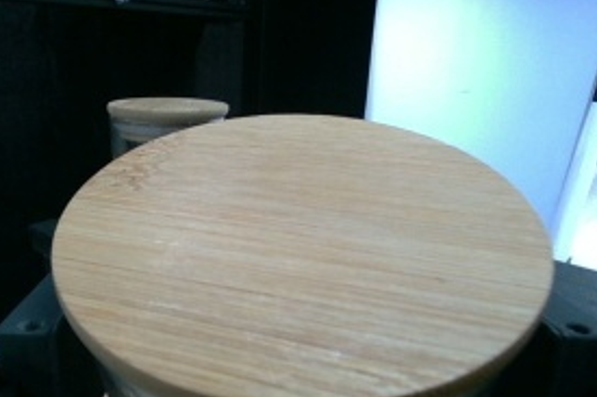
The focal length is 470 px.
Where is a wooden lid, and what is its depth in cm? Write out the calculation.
Location: (144, 109)
Endpoints: (109, 111), (226, 111)
Apparent size = 226 − 109 = 117 px
Actual size ≈ 6.2 cm
Distance = focal length × actual size / apparent size = 470 × 6.2 / 117 = 24.9 cm
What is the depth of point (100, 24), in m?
1.217
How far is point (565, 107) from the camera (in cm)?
144.2
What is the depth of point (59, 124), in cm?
122.0
